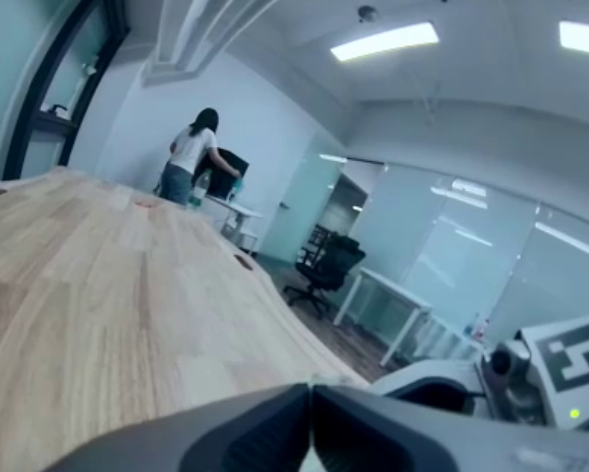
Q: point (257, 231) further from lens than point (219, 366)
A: Yes
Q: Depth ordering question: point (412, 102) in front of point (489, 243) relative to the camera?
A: No
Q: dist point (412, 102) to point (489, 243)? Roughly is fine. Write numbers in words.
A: Nine feet
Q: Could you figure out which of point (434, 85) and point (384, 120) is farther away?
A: Point (384, 120)
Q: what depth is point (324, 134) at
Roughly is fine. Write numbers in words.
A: Thirteen feet
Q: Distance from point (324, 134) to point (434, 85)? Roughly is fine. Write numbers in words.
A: Six feet
